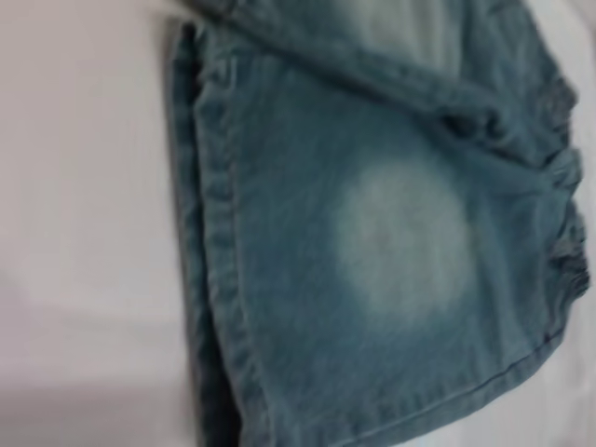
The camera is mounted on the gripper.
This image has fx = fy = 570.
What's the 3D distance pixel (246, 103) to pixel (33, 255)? 4.0 inches.
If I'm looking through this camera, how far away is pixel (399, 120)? 12.7 inches.
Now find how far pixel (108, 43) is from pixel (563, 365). 20.0 inches.
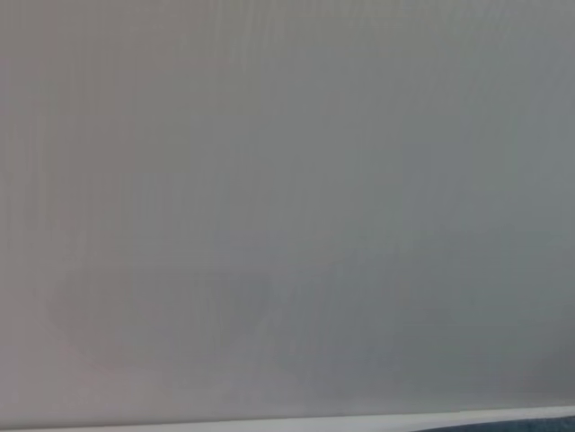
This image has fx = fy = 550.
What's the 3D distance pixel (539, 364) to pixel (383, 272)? 5.7 inches.
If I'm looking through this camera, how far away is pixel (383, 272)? 11.1 inches.
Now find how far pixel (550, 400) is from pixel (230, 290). 9.8 inches.
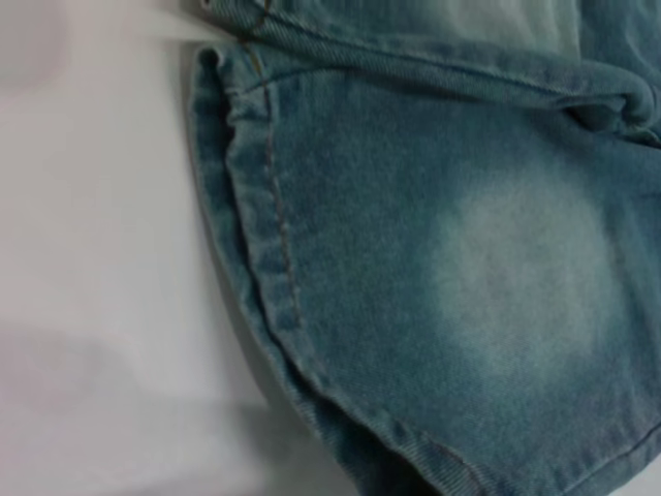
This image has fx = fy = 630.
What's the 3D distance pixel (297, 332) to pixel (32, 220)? 3.1 inches.
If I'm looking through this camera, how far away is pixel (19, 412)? 5.3 inches.
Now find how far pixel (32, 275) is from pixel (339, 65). 4.6 inches.
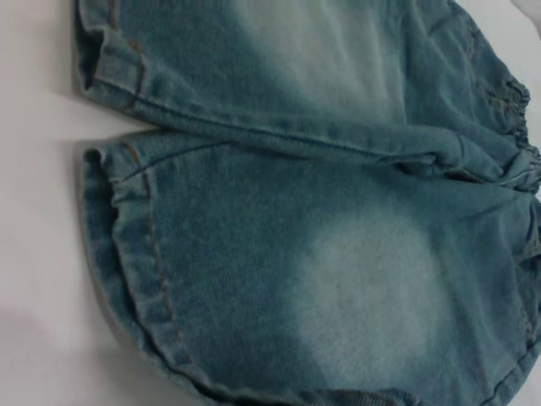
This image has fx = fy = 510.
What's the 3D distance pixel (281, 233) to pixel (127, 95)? 3.7 inches.
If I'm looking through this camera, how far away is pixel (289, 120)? 8.8 inches.
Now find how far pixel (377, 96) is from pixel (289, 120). 5.5 inches.
